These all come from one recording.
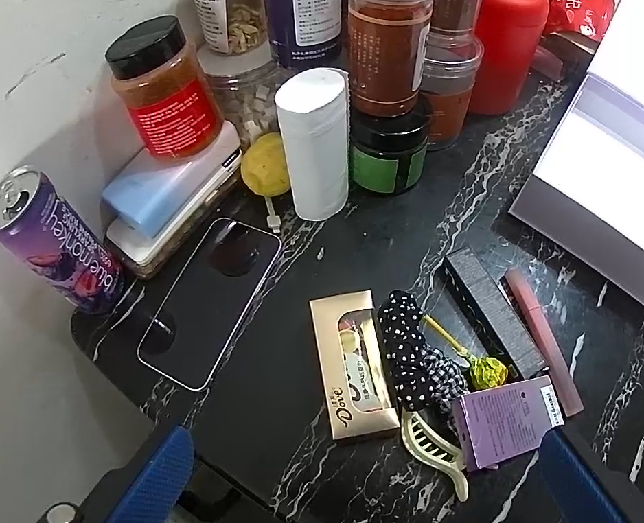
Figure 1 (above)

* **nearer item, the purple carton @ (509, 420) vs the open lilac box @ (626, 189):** the purple carton
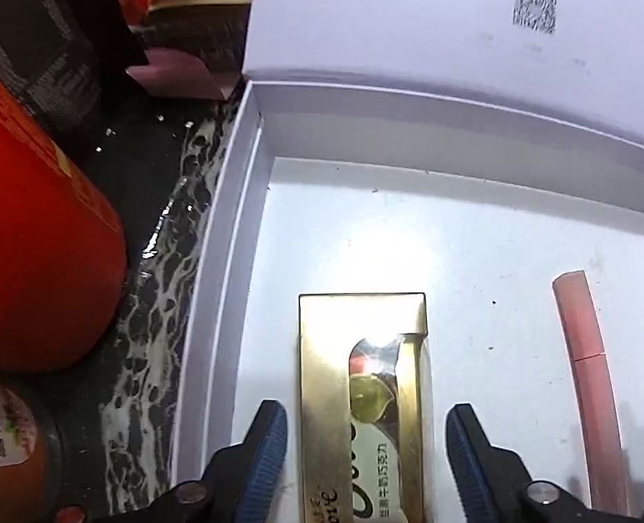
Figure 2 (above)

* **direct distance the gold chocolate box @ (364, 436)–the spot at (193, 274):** 11 centimetres
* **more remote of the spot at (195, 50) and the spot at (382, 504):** the spot at (195, 50)
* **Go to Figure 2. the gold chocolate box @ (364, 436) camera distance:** 13 centimetres
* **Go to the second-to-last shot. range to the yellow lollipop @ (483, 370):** 27 centimetres
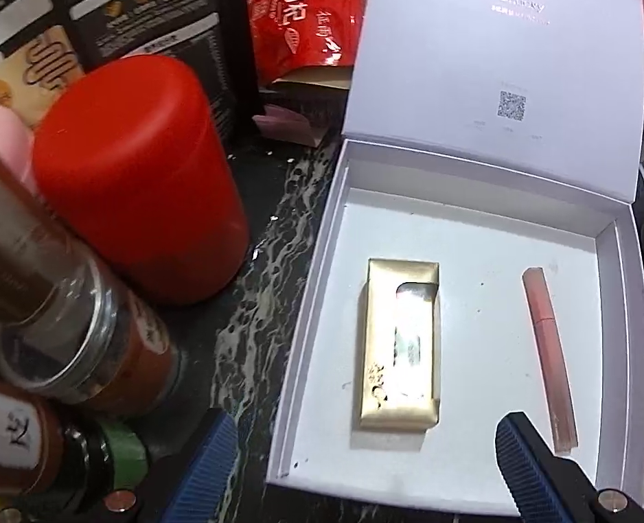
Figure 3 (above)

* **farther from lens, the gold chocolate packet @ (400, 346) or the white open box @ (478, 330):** the white open box
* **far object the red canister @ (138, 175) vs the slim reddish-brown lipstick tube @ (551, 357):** the slim reddish-brown lipstick tube
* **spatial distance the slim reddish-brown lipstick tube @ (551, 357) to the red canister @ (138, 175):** 27 centimetres
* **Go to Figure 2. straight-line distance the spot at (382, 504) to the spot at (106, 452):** 13 centimetres
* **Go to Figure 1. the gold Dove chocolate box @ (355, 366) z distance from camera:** 27 centimetres
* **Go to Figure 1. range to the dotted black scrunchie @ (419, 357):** 27 centimetres
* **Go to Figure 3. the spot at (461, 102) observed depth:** 26 centimetres
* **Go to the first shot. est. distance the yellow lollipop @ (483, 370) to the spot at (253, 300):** 18 centimetres
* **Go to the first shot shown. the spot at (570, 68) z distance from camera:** 43 centimetres
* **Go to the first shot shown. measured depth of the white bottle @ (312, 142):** 28 centimetres
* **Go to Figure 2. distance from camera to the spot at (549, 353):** 17 centimetres
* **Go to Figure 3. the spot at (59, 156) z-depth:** 17 centimetres
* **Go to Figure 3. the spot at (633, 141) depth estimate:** 24 centimetres
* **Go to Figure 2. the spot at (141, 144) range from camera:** 22 centimetres
